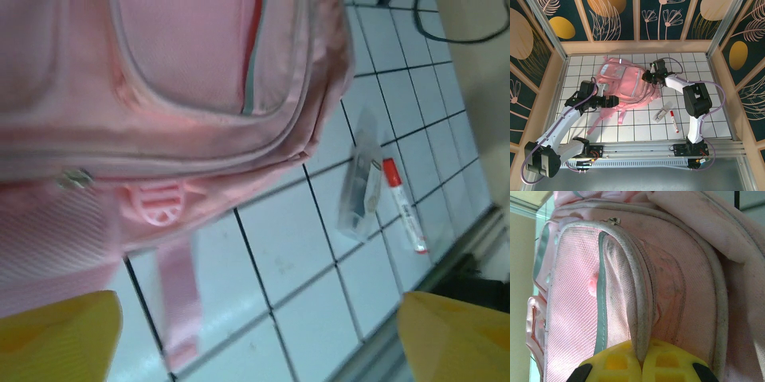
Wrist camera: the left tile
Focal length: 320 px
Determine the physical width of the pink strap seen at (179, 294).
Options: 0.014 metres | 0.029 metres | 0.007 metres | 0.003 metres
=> 0.029 metres
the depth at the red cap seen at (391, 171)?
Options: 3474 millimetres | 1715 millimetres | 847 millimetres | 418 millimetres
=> 418 millimetres
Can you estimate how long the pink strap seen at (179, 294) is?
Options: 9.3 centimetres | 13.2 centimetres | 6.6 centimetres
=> 9.3 centimetres
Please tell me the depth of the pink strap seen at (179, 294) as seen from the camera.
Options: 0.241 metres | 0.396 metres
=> 0.241 metres
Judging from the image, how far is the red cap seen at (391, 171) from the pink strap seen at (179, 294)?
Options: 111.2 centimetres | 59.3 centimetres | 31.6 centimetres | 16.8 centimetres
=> 31.6 centimetres
